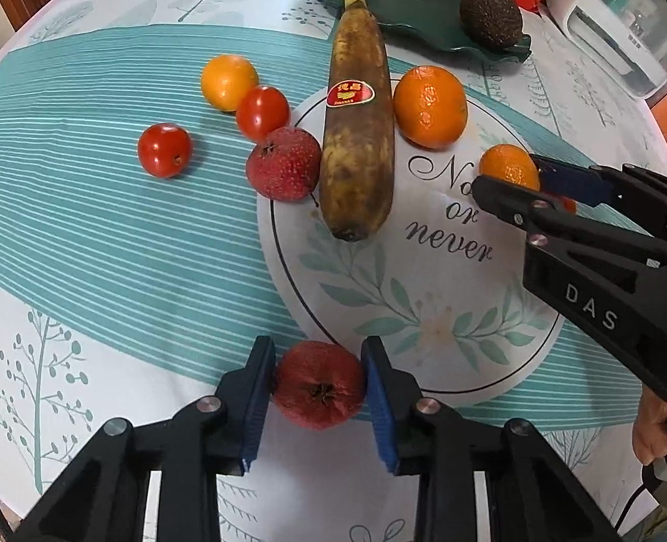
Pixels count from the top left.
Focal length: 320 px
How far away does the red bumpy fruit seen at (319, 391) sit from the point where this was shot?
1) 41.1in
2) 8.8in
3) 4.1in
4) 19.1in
3) 4.1in
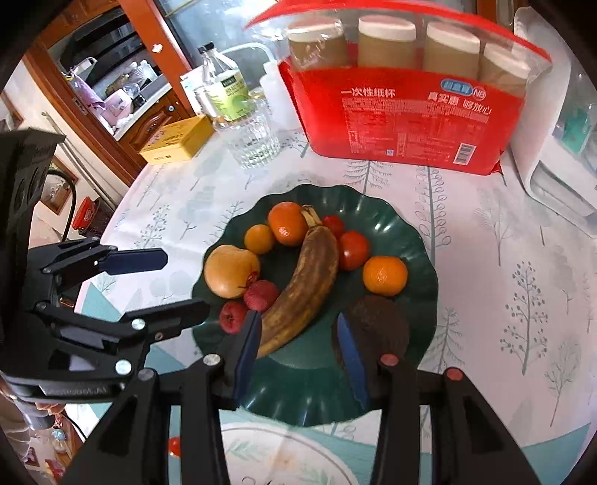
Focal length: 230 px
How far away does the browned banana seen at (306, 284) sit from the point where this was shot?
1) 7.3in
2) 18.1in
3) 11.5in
1) 7.3in
